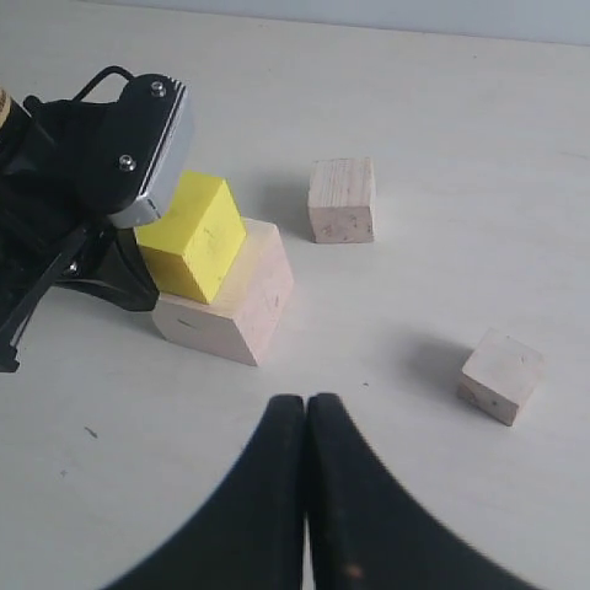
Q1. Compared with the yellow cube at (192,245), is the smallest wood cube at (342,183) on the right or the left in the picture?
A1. right

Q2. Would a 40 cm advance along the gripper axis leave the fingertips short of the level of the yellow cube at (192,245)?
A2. no

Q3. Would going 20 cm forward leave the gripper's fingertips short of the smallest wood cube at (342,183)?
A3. yes

